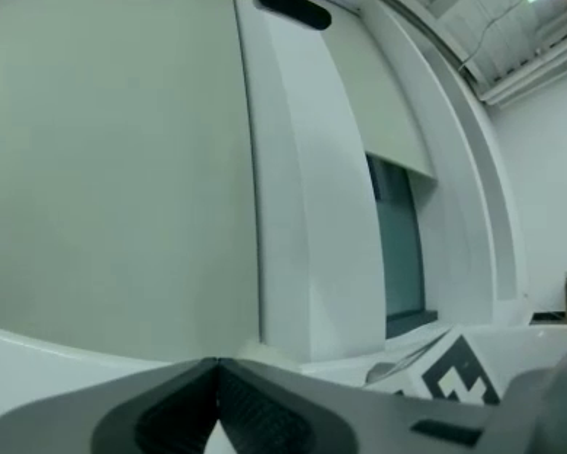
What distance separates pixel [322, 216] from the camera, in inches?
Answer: 18.1 in
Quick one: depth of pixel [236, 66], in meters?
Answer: 0.668 m
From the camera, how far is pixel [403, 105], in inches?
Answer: 47.9 in
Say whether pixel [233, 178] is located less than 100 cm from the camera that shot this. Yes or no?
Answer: Yes
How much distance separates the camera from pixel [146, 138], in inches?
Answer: 18.2 in
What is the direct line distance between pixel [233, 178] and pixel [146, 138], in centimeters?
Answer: 24.7 cm
